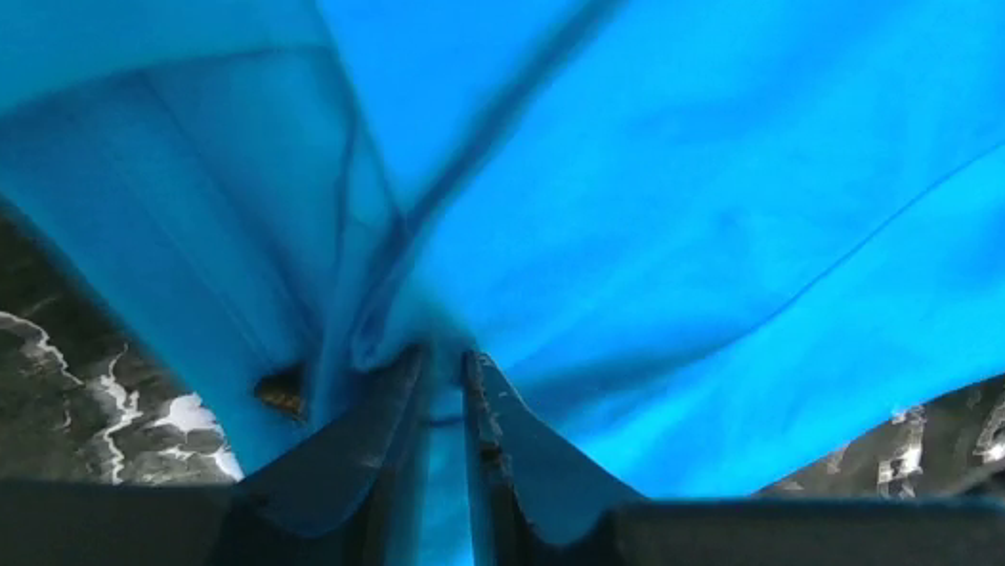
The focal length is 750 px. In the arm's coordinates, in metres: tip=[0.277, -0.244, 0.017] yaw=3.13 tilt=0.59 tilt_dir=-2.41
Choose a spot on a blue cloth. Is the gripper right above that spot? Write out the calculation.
Blue cloth: pixel (660, 106)
Where the gripper would land: (438, 371)
Error right in the picture ≈ 0.044 m
Error up in the picture ≈ 0.051 m
Picture right, in the arm's axes = (cos(yaw), sin(yaw)) = (cos(3.13), sin(3.13)) = (-1.000, 0.012)
Picture up, in the arm's axes = (-sin(yaw), cos(yaw)) = (-0.012, -1.000)
Move = error right * picture right + error up * picture up = 0.044 * (-1.000, 0.012) + 0.051 * (-0.012, -1.000) = (-0.045, -0.050) m
Goal = tip + move = (0.277, -0.244) + (-0.045, -0.050) = (0.232, -0.294) m
Distance to move = sqrt((-0.045)^2 + (-0.050)^2) = 0.067 m
Lined up (within 0.02 m)? 0.067 >= 0.02, so no
